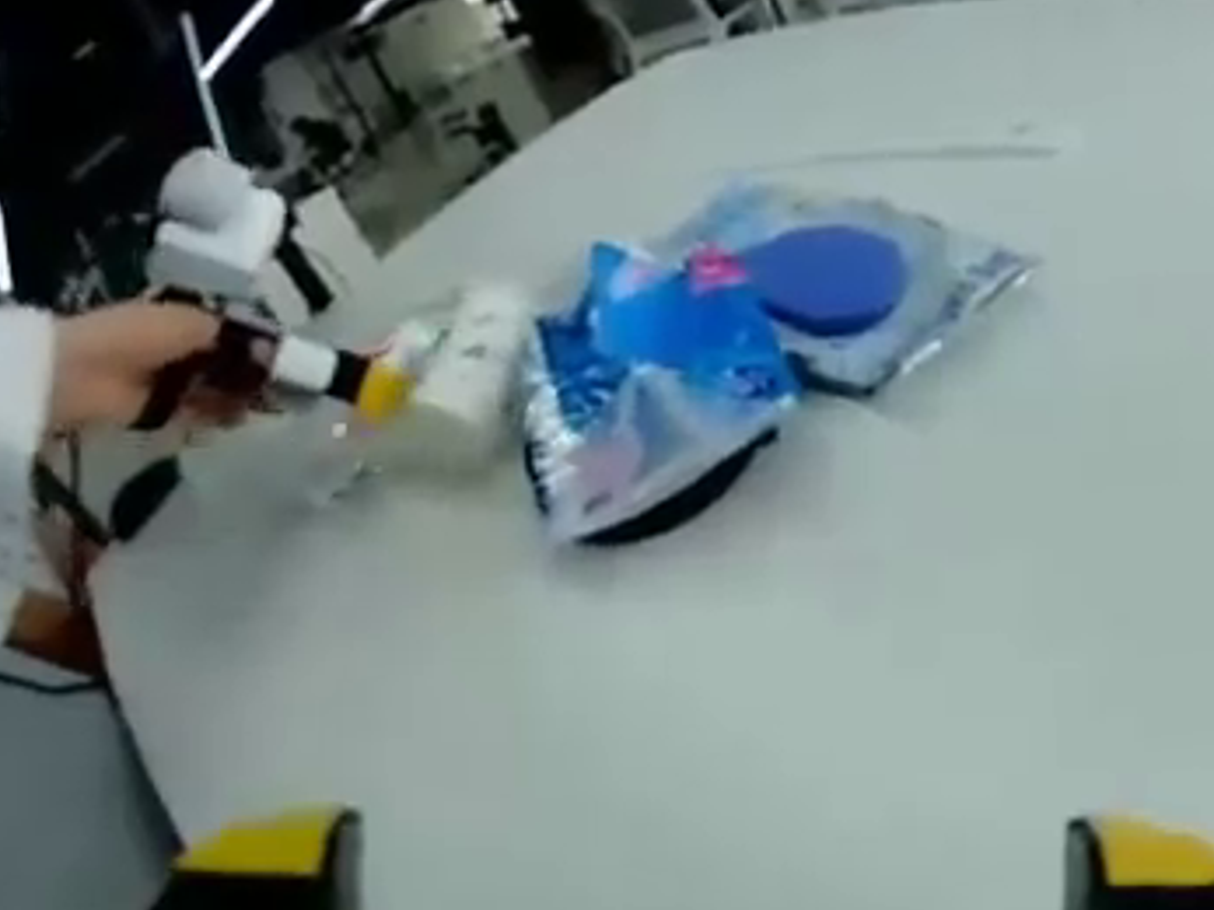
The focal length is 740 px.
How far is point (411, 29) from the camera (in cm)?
439.0
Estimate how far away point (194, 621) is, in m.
0.382
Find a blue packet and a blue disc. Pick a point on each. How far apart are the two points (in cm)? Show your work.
Blue packet: pixel (655, 379), depth ~ 23.6 cm
Blue disc: pixel (827, 281), depth ~ 33.6 cm
Difference across the image ~ 9.9 cm
Depth difference = 33.6 - 23.6 = 10.0 cm
Total distance = sqrt(difference across the image**2 + depth difference**2) = sqrt(9.9**2 + 10.0**2) = 14.1 cm
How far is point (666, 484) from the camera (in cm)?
26.0
